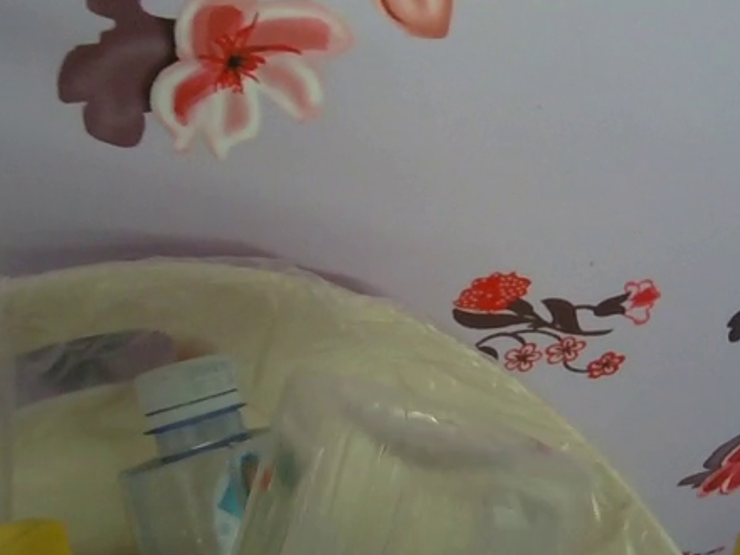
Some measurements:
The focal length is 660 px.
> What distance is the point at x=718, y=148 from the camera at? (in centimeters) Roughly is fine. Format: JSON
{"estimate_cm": 26}
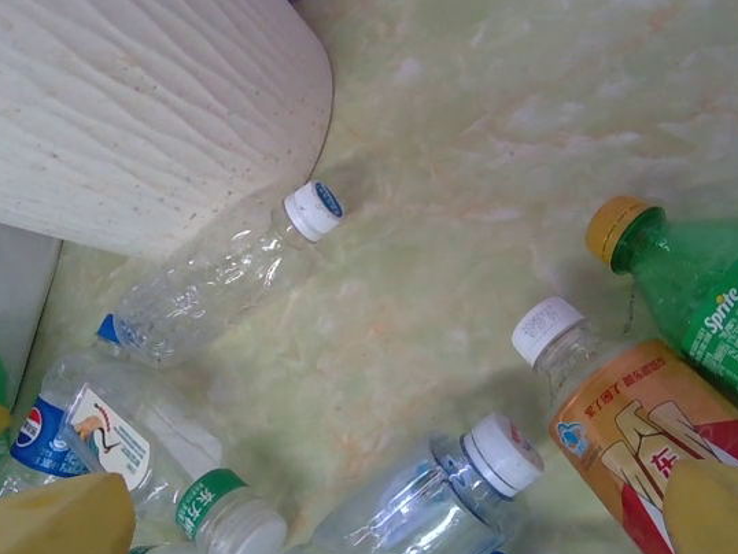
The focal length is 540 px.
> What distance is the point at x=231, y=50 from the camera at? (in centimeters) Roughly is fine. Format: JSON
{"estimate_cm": 29}
